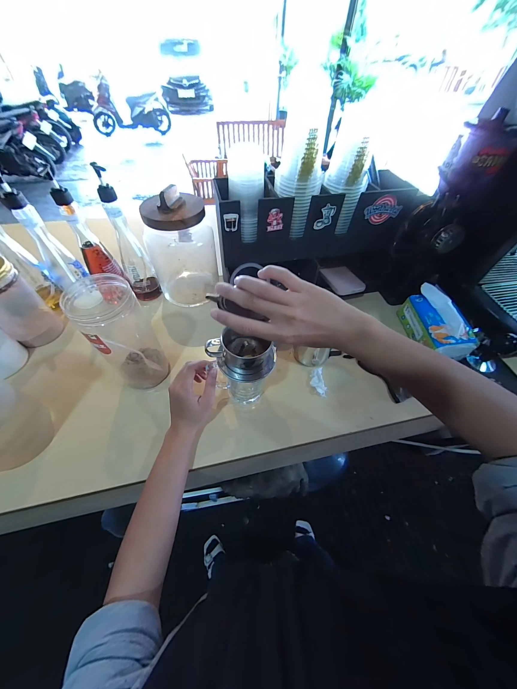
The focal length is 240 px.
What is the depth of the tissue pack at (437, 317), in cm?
52.6
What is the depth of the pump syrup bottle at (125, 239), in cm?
52.6
